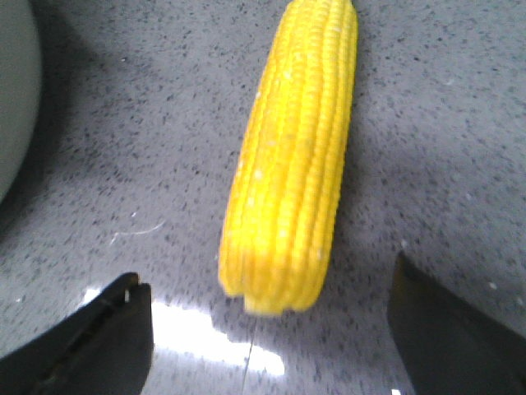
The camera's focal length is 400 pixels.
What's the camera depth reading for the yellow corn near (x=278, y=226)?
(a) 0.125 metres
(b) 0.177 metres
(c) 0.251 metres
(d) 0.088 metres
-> (b) 0.177 metres
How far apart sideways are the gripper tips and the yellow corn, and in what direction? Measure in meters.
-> 0.004 metres right.
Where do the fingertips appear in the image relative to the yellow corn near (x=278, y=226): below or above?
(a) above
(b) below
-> (b) below
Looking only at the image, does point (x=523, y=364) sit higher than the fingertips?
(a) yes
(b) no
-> (b) no
